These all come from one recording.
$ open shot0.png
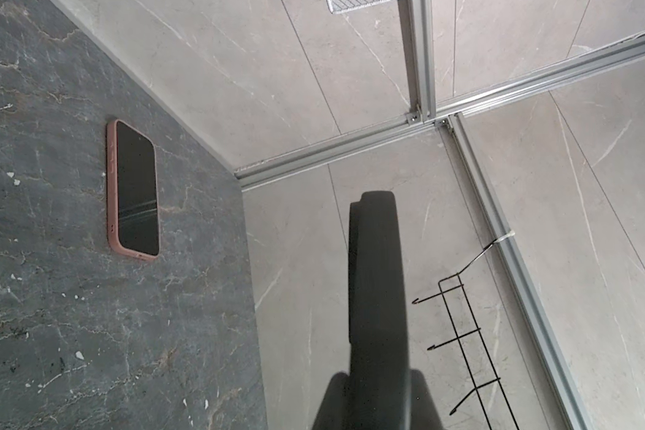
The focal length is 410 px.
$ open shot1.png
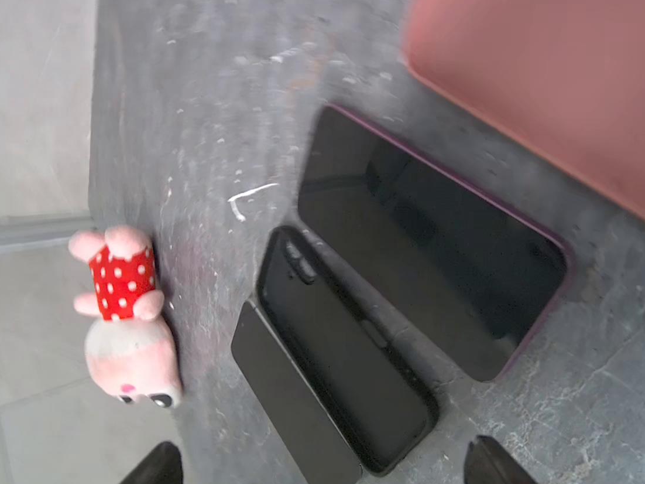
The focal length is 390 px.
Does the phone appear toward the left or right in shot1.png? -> right
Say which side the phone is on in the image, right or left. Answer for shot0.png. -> left
